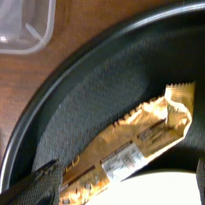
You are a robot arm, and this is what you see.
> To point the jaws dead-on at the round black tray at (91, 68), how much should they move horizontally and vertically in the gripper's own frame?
Left: 1.2in and up: 1.3in.
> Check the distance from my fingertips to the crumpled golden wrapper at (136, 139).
~1.9in.
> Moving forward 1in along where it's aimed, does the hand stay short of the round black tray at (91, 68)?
Yes.
